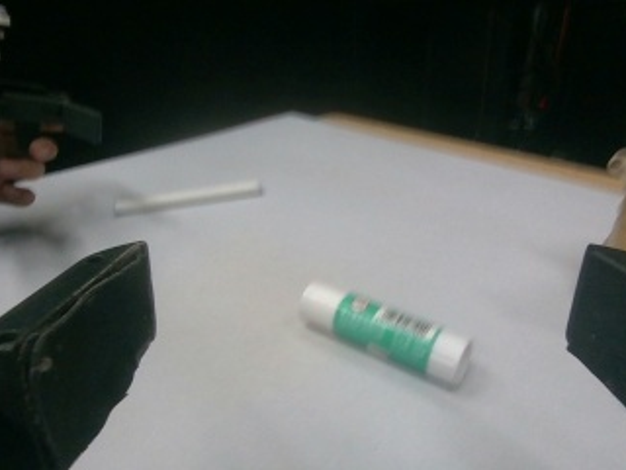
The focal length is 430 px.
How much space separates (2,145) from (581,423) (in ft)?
1.49

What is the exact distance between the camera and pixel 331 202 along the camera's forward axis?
1.369 ft

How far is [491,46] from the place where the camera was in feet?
4.60

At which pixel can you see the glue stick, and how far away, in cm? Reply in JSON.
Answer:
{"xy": [386, 331], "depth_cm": 22.2}

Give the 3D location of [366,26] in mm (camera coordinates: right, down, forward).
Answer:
(198, -769, 1560)

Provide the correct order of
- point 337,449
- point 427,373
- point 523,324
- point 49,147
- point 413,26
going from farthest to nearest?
point 413,26
point 49,147
point 523,324
point 427,373
point 337,449

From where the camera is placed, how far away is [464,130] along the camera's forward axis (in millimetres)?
1576

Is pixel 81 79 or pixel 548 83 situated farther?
pixel 548 83

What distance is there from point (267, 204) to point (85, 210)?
194 mm

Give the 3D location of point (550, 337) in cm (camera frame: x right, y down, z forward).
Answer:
(13.5, 5.8, 23.9)

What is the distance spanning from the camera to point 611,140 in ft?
5.13

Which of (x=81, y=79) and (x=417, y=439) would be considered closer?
(x=417, y=439)

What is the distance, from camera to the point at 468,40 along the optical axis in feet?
4.68

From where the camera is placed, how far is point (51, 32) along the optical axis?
0.83m

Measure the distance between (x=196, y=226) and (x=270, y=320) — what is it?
160mm

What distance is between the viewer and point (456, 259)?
315 mm

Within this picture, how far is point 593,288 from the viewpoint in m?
0.07

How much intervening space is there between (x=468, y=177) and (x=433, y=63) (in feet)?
4.05
